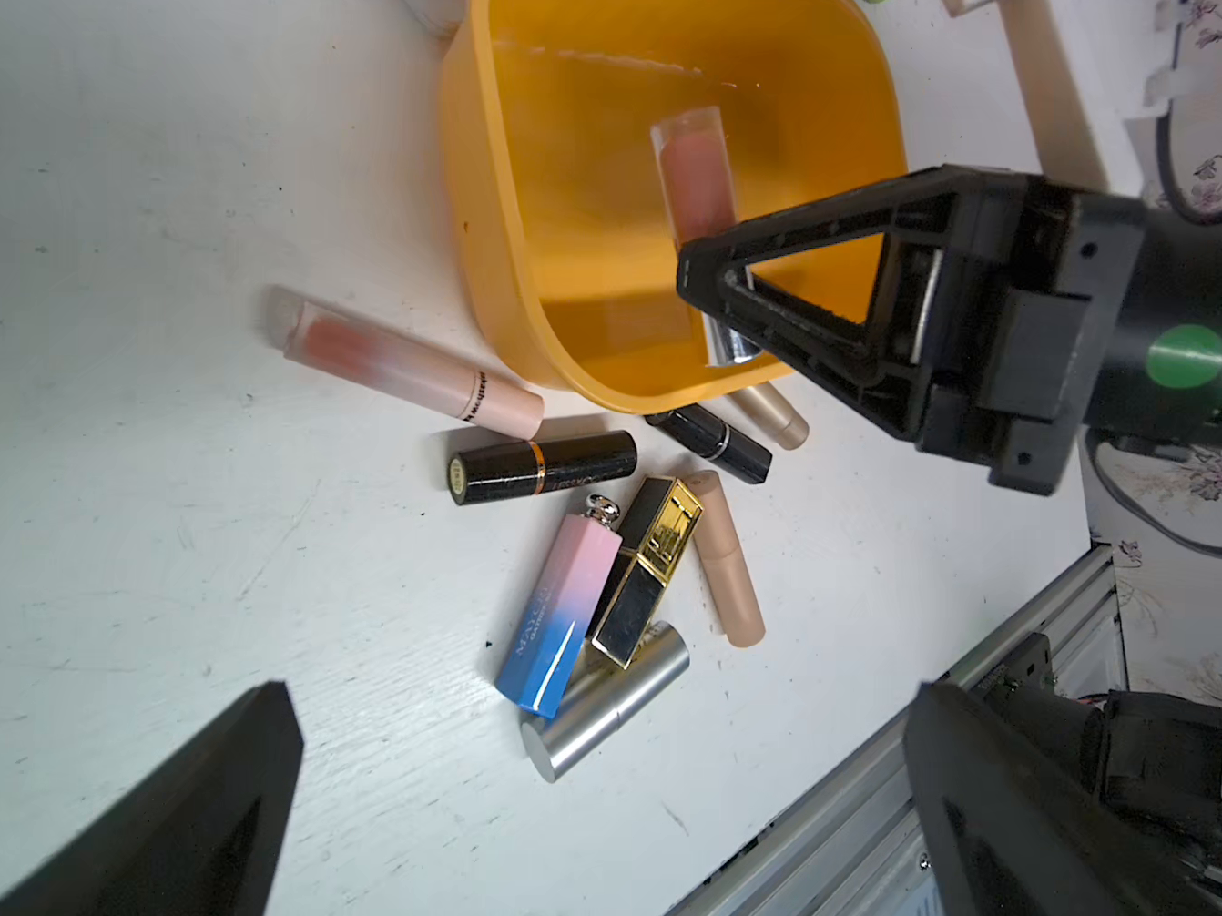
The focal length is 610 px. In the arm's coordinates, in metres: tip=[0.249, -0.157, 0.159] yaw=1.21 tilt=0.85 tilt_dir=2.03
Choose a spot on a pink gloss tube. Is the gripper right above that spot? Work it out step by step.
Pink gloss tube: at (337, 344)
Spot straight below the gripper: (361, 567)
Gap right in the image ≈ -0.014 m
Gap up in the image ≈ 0.069 m
Image right, in the arm's axes = (cos(yaw), sin(yaw)) = (cos(1.21), sin(1.21)) = (0.353, 0.936)
Image up, in the arm's axes = (-sin(yaw), cos(yaw)) = (-0.936, 0.353)
Move = gap right × image right + gap up × image up = -0.014 × (0.353, 0.936) + 0.069 × (-0.936, 0.353) = (-0.070, 0.011) m
Goal = tip + move = (0.249, -0.157) + (-0.070, 0.011) = (0.179, -0.146) m
Length of the move = √((-0.070)² + 0.011²) = 0.071 m
Lined up (within 0.02 m)? 0.071 ≥ 0.02, so no
